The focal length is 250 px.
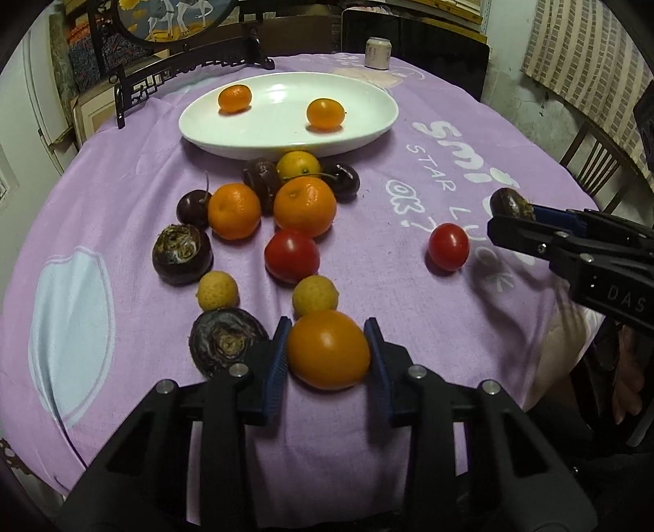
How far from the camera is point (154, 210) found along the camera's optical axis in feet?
0.562

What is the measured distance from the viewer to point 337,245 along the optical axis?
167mm

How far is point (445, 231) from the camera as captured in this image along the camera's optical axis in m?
0.148

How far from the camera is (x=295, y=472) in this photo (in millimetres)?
83

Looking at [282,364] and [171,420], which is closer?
[171,420]

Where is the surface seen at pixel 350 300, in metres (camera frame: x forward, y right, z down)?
(0.144, 0.014, 0.024)

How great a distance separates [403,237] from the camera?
174mm

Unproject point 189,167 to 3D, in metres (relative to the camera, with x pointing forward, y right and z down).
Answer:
(0.212, -0.136, -0.091)

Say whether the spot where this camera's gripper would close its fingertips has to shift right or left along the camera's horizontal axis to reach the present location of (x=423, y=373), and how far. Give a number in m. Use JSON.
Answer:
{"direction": "right", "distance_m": 0.033}

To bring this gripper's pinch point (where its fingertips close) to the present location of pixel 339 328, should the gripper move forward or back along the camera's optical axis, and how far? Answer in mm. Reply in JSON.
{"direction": "back", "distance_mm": 30}

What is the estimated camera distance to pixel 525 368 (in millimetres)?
107

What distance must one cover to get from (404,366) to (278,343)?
50 mm

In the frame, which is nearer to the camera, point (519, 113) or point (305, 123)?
point (305, 123)

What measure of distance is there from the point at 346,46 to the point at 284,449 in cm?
140.5

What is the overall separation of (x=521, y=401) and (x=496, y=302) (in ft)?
0.229

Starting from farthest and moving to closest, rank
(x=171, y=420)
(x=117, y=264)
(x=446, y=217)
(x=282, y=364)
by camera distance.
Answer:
(x=446, y=217), (x=117, y=264), (x=282, y=364), (x=171, y=420)

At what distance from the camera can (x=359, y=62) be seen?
0.530 meters

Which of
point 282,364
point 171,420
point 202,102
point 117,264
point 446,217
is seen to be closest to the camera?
point 171,420

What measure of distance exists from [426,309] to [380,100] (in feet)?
0.886

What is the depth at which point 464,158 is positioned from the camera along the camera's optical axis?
0.249m

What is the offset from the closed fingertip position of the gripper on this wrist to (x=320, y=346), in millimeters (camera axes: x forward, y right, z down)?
(-36, -2, -1)

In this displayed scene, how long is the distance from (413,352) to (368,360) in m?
0.037

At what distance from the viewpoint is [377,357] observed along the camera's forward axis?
9.1 cm

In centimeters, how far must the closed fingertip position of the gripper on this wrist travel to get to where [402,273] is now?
6.1

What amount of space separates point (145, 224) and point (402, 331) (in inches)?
7.94

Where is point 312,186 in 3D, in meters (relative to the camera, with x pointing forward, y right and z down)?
(0.149, -0.009, -0.044)

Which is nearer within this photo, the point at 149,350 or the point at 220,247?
the point at 149,350
